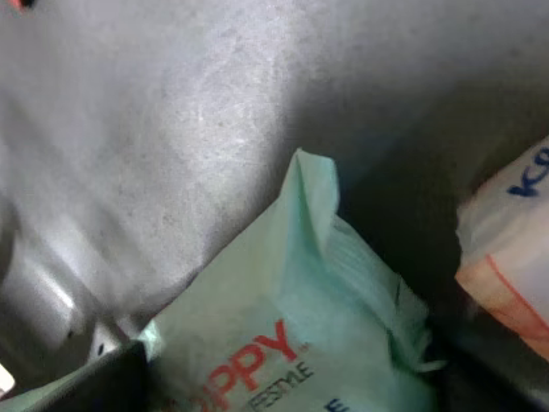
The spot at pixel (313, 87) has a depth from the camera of 7.7 cm.
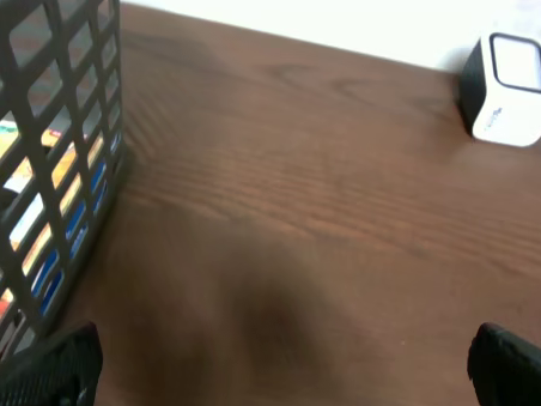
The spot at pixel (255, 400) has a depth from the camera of 24.8 cm.
